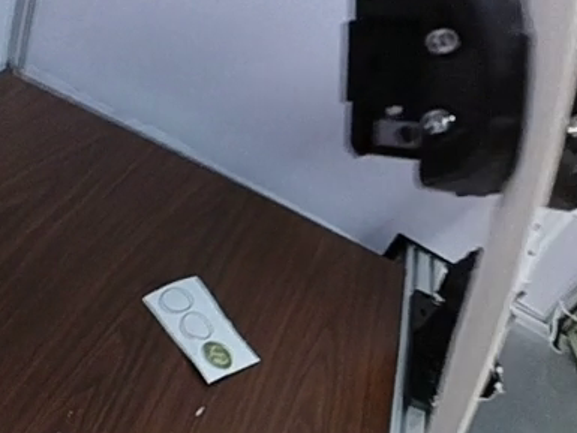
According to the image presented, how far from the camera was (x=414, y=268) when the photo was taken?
726 millimetres

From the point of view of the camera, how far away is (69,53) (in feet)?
2.434

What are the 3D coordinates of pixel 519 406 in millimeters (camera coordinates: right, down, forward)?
(298, 241, 571)

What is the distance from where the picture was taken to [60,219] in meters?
0.514

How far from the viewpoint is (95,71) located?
74.8 cm

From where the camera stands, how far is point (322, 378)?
19.46 inches

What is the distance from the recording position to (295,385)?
473 millimetres

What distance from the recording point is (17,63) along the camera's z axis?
0.745m

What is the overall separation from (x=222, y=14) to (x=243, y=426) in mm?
529

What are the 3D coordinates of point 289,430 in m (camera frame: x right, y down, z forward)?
(0.001, 0.194, 0.429)

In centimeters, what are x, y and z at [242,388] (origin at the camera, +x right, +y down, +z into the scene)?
(-4.3, 15.8, 44.5)

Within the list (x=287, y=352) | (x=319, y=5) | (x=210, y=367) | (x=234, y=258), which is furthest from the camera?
(x=319, y=5)

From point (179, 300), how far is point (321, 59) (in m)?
0.373

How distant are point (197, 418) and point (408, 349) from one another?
287mm

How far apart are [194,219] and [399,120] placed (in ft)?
1.578

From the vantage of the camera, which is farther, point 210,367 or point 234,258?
point 234,258

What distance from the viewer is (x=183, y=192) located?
64.1cm

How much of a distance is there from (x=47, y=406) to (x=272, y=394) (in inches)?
8.11

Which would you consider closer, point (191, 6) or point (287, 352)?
point (287, 352)

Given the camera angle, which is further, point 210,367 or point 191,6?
point 191,6

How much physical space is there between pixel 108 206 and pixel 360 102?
1.542 ft

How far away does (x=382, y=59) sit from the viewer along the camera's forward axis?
14.9cm

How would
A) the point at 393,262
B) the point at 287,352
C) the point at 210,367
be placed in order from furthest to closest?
the point at 393,262 > the point at 287,352 > the point at 210,367
